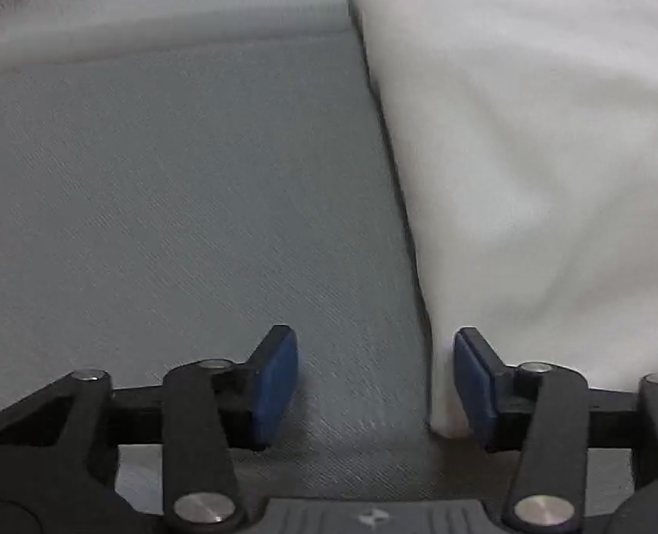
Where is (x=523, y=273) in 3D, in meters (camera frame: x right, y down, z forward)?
(0.068, 0.003, 0.199)

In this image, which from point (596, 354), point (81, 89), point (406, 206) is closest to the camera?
point (596, 354)

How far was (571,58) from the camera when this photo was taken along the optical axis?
0.216 m

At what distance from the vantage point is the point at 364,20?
0.831 ft

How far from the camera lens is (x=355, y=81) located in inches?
10.38

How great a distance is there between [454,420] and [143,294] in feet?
0.426

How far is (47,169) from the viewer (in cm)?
24.8

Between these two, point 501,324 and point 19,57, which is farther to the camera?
point 19,57

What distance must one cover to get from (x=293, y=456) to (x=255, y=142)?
13.4 cm

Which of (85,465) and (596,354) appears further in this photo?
(596,354)

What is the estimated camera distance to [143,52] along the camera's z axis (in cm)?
27.0

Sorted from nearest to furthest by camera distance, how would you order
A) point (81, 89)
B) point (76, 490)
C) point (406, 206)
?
point (76, 490) → point (406, 206) → point (81, 89)

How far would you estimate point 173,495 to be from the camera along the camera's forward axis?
0.224 feet

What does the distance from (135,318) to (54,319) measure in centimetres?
3.7

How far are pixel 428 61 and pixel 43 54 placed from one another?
0.201 meters

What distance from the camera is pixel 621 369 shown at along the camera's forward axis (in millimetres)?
190

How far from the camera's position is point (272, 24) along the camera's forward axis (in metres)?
0.276

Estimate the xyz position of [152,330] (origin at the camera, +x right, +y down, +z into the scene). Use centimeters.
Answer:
(-7.0, 2.6, 22.5)

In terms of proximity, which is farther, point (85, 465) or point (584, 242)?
point (584, 242)

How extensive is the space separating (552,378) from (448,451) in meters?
0.120

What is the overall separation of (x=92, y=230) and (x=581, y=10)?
0.241 meters

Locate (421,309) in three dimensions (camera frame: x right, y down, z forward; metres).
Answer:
(0.036, 0.017, 0.229)

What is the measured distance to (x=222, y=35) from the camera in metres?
0.273
